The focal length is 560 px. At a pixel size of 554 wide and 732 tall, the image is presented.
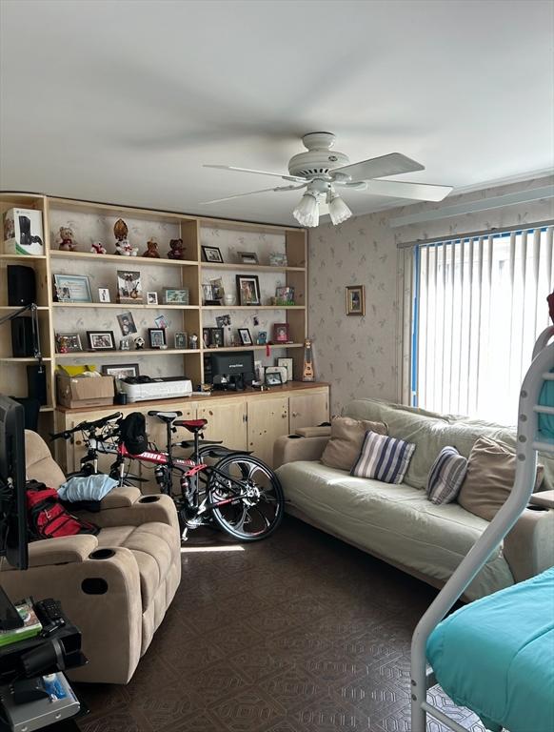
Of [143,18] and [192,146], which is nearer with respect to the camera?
[143,18]

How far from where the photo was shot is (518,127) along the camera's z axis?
276 centimetres

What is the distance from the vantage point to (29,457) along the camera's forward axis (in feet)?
10.4

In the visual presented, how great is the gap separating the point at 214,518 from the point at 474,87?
10.2 ft

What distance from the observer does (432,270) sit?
4352 millimetres

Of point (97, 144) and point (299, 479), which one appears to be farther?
point (299, 479)

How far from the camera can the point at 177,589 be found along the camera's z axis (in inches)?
129

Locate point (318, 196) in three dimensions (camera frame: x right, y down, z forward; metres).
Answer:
(0.22, -0.90, 2.97)

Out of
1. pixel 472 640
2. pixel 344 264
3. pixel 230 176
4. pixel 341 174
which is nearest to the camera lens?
pixel 472 640

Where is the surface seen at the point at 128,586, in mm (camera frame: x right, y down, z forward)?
(-634, 938, 2375)

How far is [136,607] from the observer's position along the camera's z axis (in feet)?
7.97

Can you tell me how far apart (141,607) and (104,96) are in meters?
2.22

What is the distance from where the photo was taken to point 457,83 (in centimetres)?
223

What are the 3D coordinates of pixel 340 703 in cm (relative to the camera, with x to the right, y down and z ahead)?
(26, 140, 232)

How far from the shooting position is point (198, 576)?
3459mm

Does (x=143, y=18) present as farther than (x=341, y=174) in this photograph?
No

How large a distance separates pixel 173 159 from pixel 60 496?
1.99 m

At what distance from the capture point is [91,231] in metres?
4.57

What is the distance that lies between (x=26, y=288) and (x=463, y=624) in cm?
375

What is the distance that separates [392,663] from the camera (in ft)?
8.48

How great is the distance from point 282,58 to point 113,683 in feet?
8.59

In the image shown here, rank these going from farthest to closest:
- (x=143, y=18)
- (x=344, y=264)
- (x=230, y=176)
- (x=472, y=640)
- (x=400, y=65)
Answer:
(x=344, y=264)
(x=230, y=176)
(x=400, y=65)
(x=143, y=18)
(x=472, y=640)

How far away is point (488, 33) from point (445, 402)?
2.92m
